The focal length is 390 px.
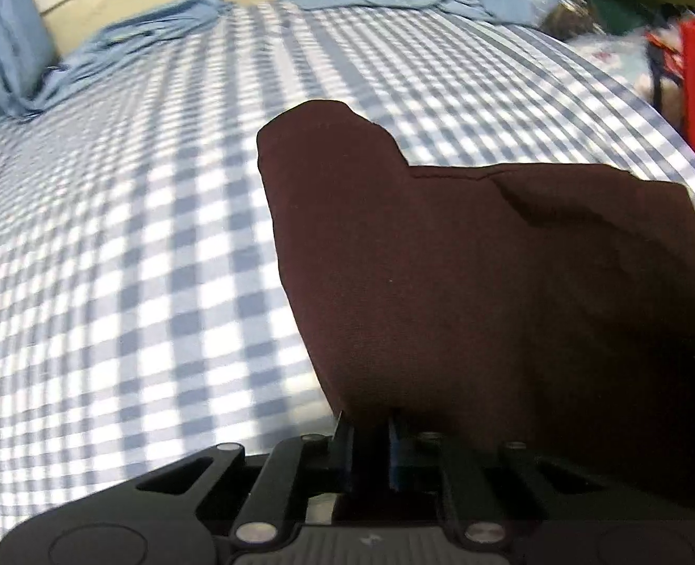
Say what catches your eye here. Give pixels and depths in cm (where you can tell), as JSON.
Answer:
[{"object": "bed", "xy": [104, 287], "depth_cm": 35.0}, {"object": "dark maroon garment", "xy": [499, 287]}]

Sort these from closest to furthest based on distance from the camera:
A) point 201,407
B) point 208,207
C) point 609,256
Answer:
point 609,256 → point 201,407 → point 208,207

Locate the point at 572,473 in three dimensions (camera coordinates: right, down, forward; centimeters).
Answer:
(5.0, 4.2, 6.9)

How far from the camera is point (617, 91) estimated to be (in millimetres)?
505

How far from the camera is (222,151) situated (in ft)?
1.469

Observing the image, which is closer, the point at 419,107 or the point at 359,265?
the point at 359,265

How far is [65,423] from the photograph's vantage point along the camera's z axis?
27.3 centimetres

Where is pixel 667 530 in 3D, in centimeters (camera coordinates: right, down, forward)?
(5.4, 4.0, 3.9)

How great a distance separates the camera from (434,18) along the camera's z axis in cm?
68.8

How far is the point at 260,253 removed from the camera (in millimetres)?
355

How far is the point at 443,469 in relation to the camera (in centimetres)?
7.7

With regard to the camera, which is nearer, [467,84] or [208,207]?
[208,207]

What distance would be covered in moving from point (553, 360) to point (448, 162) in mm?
314

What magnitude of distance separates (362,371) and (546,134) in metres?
0.464

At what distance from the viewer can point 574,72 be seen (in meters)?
0.545

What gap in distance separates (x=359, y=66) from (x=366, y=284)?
53.4 centimetres

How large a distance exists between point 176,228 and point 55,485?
0.283 metres

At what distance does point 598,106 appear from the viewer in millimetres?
488
